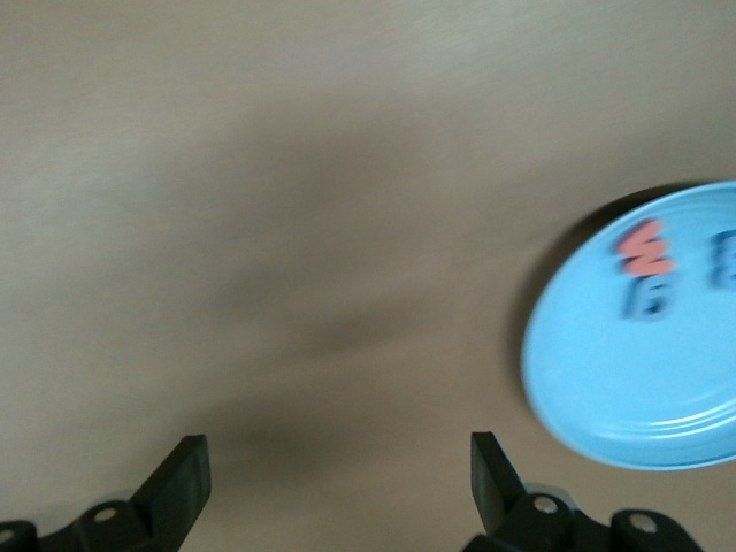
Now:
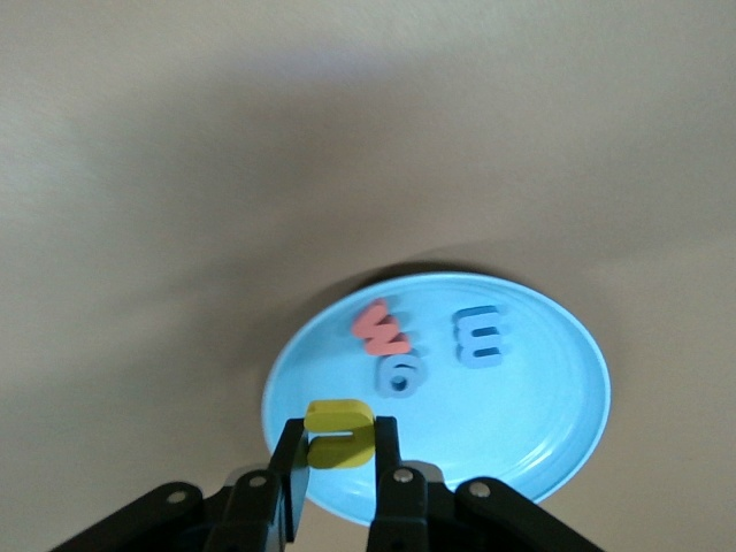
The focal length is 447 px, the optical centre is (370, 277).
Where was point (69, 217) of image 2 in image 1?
[376, 137]
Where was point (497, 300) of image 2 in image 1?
out of view
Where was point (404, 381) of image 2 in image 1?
[657, 304]
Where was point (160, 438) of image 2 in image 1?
[396, 368]
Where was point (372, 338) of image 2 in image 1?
[638, 257]
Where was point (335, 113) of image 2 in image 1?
[646, 33]
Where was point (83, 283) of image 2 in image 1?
[369, 203]
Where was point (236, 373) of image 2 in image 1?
[489, 297]
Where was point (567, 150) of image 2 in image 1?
out of view
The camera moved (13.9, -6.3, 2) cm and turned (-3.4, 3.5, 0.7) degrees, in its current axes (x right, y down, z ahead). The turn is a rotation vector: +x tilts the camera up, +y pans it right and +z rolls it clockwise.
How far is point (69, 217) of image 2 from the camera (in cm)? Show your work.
Same point in image 1: (376, 137)
Lens distortion: small
Corrected for the turn = (376, 137) rotated by (3.4, -3.5, -0.7) degrees = (347, 107)
Shift in x = 347 - 69 = 278 px
Pixels from centre = 347 - 370 = -23 px
Depth = (focal length · move right - pixels from centre · move ahead) / shift = (447 · 13.9 - (-23) · 2) / 278 = (6213.3 - (-46)) / 278 = 6259.3 / 278 = 22.5 cm
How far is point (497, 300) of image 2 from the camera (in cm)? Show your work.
Same point in image 1: out of view, so can't triangulate
Depth ≈ 24.0 cm
